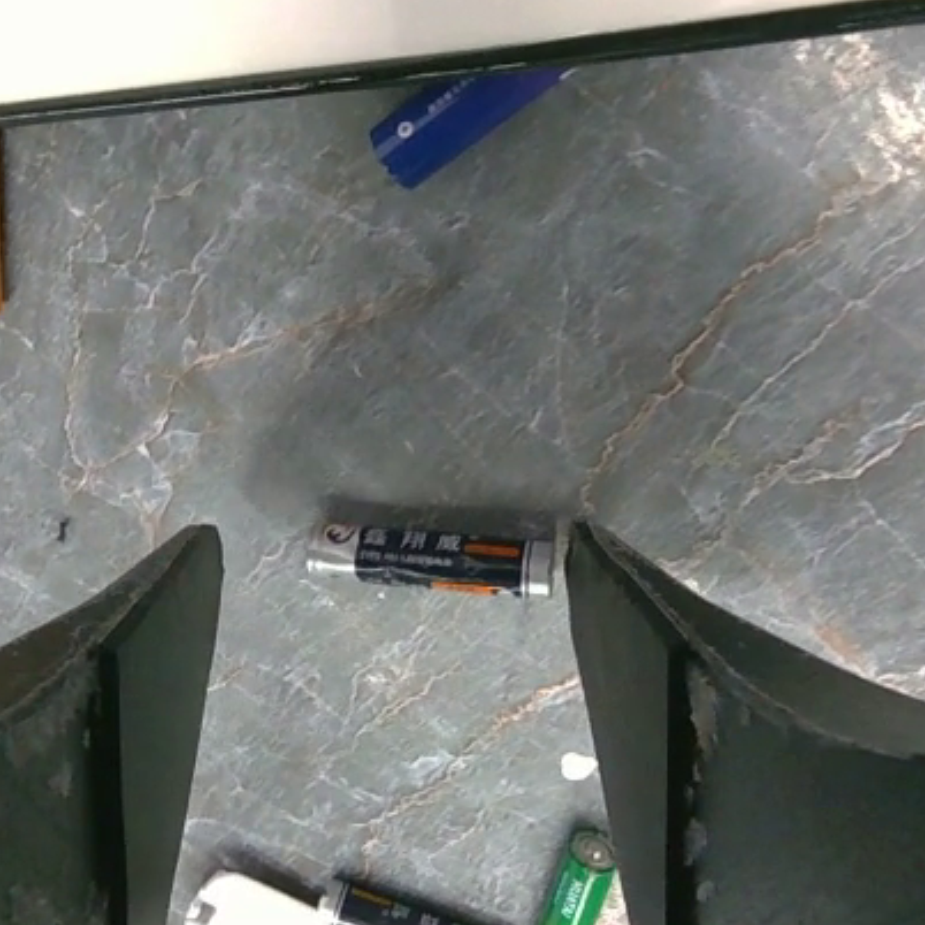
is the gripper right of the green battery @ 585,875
Nope

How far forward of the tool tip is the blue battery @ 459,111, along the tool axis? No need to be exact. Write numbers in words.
Twenty-nine millimetres

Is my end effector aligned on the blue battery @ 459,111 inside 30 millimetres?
Nope

